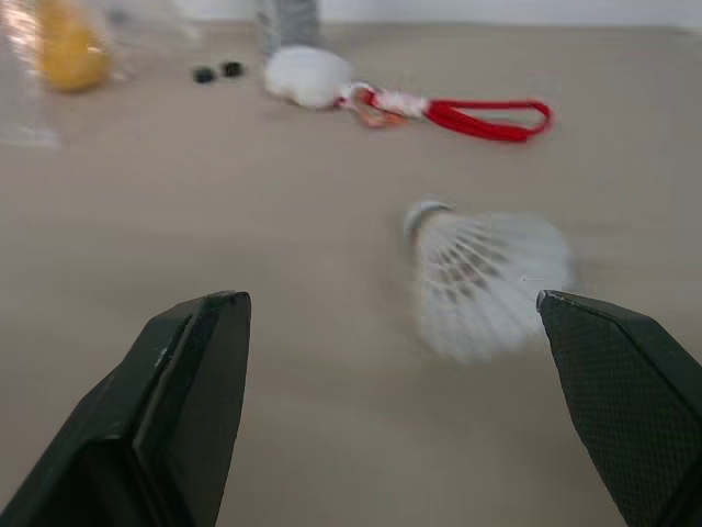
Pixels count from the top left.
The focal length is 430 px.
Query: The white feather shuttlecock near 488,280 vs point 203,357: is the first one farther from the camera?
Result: yes
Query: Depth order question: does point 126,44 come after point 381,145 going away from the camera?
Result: yes
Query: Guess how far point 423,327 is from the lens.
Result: roughly 17.5cm
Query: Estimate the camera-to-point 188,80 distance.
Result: roughly 40.6cm
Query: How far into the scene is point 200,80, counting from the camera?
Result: roughly 41.0cm
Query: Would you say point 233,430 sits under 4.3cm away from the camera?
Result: no
